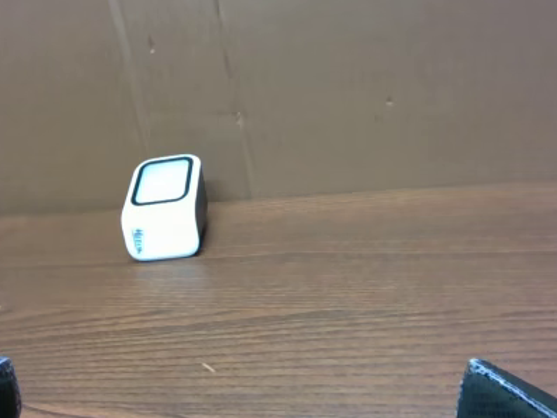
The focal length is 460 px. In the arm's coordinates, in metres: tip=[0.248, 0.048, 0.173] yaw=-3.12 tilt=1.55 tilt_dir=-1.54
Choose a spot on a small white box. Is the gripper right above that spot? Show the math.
Small white box: pixel (166, 204)
Going straight down, the gripper lands: below the picture
Gap right in the picture ≈ -0.108 m
Gap up in the picture ≈ 0.413 m
Picture right, in the arm's axes = (cos(yaw), sin(yaw)) = (cos(-3.12), sin(-3.12)) = (-1.000, -0.022)
Picture up, in the arm's axes = (-sin(yaw), cos(yaw)) = (0.022, -1.000)
Move = gap right * picture right + gap up * picture up = -0.108 * (-1.000, -0.022) + 0.413 * (0.022, -1.000) = (0.117, -0.411) m
Goal = tip + move = (0.248, 0.048) + (0.117, -0.411) = (0.365, -0.363) m
Length of the move = sqrt(0.117^2 + (-0.411)^2) = 0.427 m
Lined up (within 0.02 m)? 0.427 >= 0.02, so no
